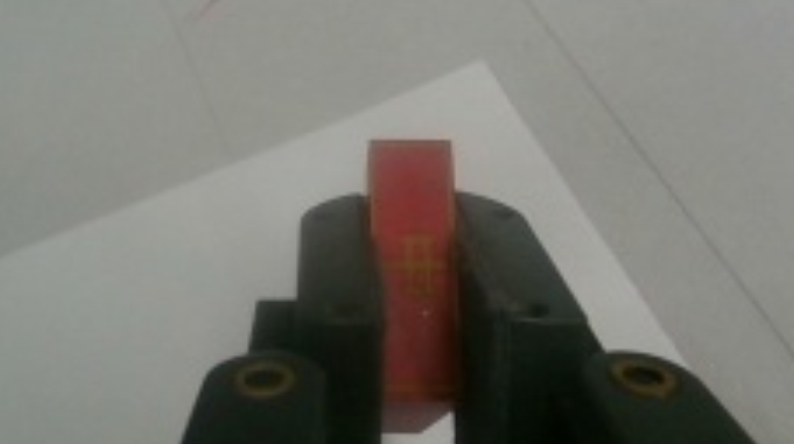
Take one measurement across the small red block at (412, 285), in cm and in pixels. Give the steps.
Real span ≈ 3.9 cm
Edges: (412, 141), (412, 431)
Span in pixels = 431 - 141 = 290 px
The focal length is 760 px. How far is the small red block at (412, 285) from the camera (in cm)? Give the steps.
Depth = focal length · real span / span in pixels = 760 · 3.9 / 290 = 10.2 cm
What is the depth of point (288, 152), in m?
0.194
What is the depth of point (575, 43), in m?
0.201
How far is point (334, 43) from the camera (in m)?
0.210
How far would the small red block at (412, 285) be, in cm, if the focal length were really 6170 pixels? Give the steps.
Depth = focal length · real span / span in pixels = 6170 · 3.9 / 290 = 83.0 cm
